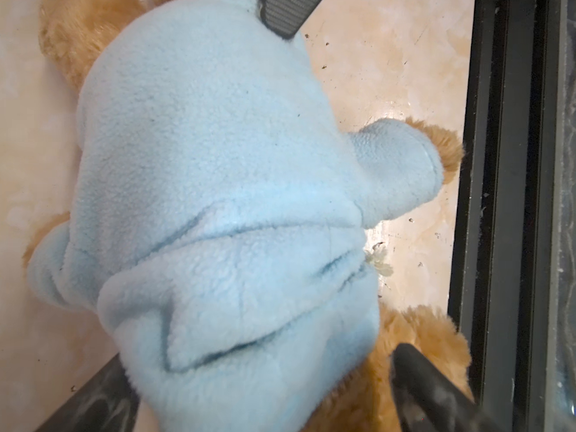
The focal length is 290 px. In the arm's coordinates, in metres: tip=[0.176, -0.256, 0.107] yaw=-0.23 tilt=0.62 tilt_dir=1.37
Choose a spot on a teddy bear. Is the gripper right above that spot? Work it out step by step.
Teddy bear: pixel (208, 242)
Spot straight below the gripper: (264, 305)
Offset right in the picture ≈ -0.013 m
Offset up in the picture ≈ 0.036 m
Picture right, in the arm's axes = (cos(yaw), sin(yaw)) = (cos(-0.23), sin(-0.23)) = (0.974, -0.228)
Picture up, in the arm's axes = (-sin(yaw), cos(yaw)) = (0.228, 0.974)
Move = offset right * picture right + offset up * picture up = -0.013 * (0.974, -0.228) + 0.036 * (0.228, 0.974) = (-0.004, 0.038) m
Target = tip + move = (0.176, -0.256) + (-0.004, 0.038) = (0.172, -0.218) m
Distance to move = sqrt((-0.004)^2 + 0.038^2) = 0.038 m
Lined up (within 0.02 m)? 0.038 >= 0.02, so no
